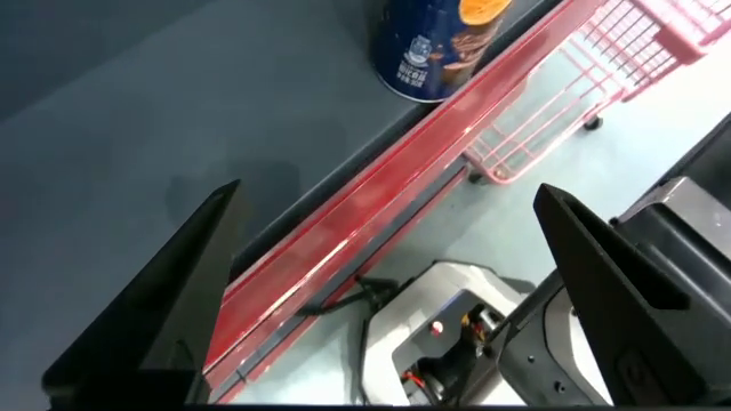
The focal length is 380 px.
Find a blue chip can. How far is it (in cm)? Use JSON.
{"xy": [435, 34], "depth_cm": 18.1}
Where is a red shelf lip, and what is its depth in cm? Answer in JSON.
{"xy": [282, 280], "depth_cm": 20.6}
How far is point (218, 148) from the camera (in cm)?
20.9
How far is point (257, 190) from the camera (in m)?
0.20
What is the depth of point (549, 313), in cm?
36.2
